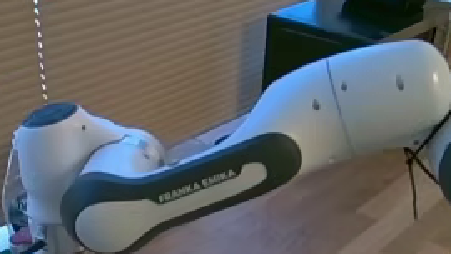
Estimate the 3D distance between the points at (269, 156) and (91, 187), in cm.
18.6
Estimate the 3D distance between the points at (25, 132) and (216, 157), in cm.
23.5
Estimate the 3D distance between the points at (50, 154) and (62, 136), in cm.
2.5
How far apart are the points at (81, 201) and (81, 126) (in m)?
0.112
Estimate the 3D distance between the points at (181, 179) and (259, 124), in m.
0.097
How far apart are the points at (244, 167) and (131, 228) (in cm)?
13.3
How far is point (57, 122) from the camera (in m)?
0.762
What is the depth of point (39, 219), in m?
0.820
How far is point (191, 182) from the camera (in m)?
0.679
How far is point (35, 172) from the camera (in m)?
0.782
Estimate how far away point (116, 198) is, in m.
0.691
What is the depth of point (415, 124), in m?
0.671
